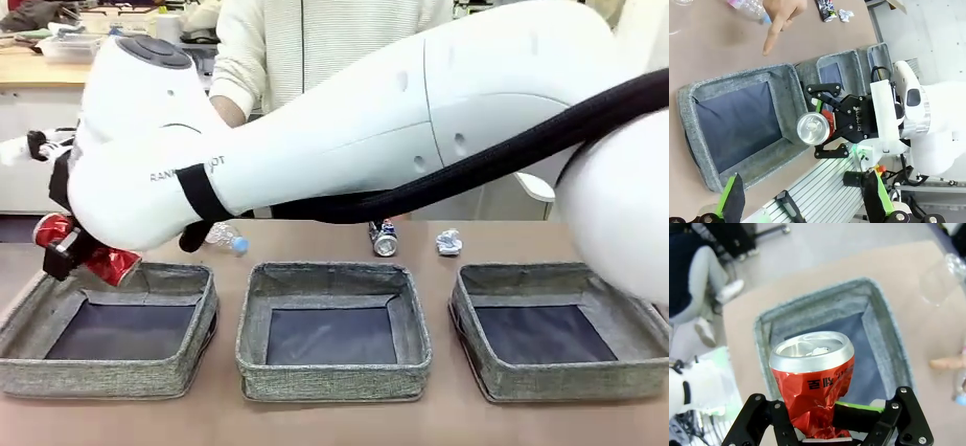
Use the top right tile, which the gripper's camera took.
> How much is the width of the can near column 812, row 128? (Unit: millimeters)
49 mm
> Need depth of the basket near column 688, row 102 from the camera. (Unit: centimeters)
34.2 cm
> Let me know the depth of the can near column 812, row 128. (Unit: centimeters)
32.9 cm
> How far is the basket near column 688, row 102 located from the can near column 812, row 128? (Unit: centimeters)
20.7 cm
